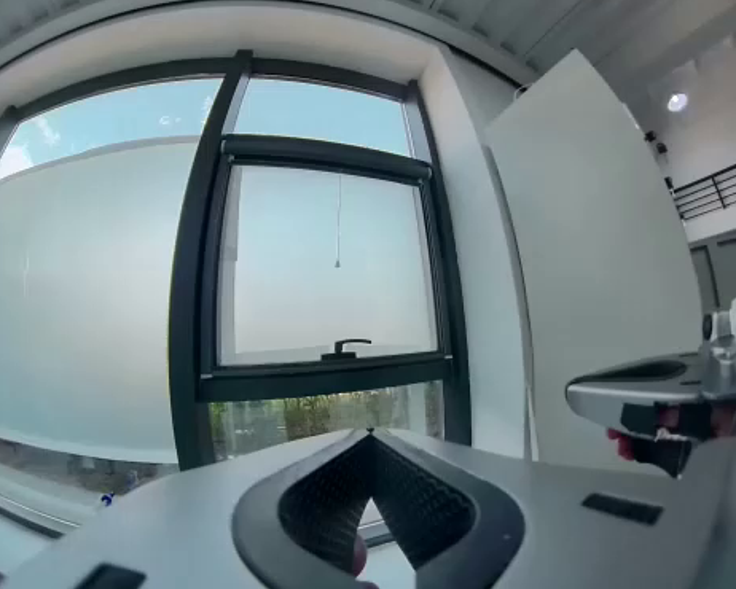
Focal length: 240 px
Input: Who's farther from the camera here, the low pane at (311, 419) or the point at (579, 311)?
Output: the low pane at (311, 419)
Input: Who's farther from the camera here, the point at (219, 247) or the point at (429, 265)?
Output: the point at (429, 265)
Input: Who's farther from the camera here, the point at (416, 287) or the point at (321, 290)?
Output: the point at (416, 287)
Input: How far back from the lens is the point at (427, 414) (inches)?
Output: 36.0 inches
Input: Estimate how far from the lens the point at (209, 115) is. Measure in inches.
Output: 28.3 inches
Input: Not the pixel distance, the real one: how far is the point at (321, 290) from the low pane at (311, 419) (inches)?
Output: 18.0 inches
